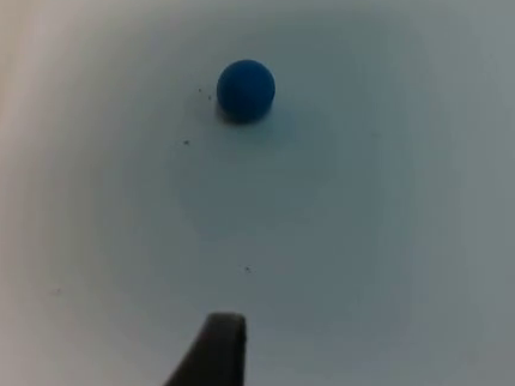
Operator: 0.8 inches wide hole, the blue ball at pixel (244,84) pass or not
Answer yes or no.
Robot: no
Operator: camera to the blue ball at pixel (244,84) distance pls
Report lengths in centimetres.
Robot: 50.6
